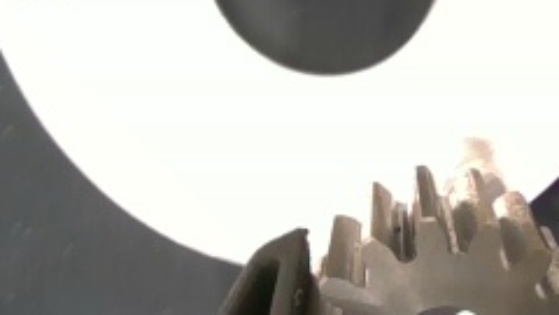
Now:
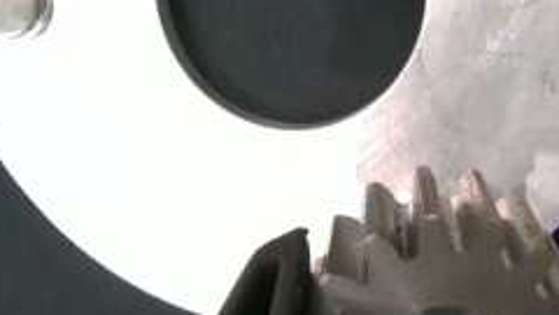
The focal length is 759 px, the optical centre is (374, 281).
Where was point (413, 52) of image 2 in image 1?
[426, 20]
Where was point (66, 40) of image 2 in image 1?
out of view
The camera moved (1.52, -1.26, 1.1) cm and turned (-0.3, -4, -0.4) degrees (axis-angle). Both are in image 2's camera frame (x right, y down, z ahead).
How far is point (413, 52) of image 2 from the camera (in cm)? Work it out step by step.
Same point in image 1: (426, 20)
Lens distortion: small
Corrected for the turn = (426, 20) rotated by (0.3, 4, 0.4) degrees = (482, 14)
Parallax in x = 482 - 413 = 69 px
Pixels from centre = 482 - 374 = 108 px
Depth = (focal length * move right - pixels from centre * move ahead) / parallax = (759 * 1.52 - 108 * 1.1) / 69 = (1153.68 - 118.8) / 69 = 1034.88 / 69 = 15.0 cm
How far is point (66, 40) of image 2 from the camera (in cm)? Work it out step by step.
Same point in image 1: out of view, so can't triangulate
Depth ≈ 14.6 cm
